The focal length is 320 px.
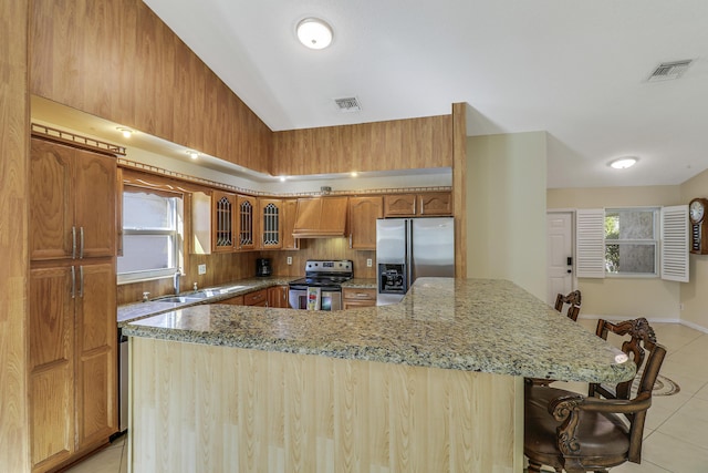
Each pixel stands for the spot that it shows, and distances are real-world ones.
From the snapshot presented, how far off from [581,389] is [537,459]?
105 inches

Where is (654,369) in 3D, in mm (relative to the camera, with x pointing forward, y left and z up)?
(1233, -1152, -509)

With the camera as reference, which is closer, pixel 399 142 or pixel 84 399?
pixel 84 399

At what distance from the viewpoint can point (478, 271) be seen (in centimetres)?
403

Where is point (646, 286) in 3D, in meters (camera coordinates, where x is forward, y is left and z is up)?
(5.59, -5.09, -0.87)

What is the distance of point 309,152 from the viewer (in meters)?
4.21

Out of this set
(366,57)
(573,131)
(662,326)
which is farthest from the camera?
(662,326)

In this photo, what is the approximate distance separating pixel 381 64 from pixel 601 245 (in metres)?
5.14

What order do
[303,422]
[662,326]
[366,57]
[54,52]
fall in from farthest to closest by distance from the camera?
[662,326]
[366,57]
[54,52]
[303,422]

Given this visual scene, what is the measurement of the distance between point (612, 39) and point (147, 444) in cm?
409

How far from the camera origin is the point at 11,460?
5.12 feet

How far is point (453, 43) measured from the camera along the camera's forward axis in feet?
9.07

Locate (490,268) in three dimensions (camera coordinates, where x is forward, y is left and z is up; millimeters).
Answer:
(4008, -1702, -400)

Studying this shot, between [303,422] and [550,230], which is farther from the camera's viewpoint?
[550,230]

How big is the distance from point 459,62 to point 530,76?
0.72m

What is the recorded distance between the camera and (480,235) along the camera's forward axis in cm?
404

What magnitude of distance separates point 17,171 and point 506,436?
247cm

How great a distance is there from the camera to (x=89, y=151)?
2.24 metres

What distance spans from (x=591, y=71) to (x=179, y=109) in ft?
12.5

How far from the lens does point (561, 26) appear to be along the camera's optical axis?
2.53 m

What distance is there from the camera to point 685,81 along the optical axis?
3051 millimetres

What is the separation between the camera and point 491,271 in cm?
400
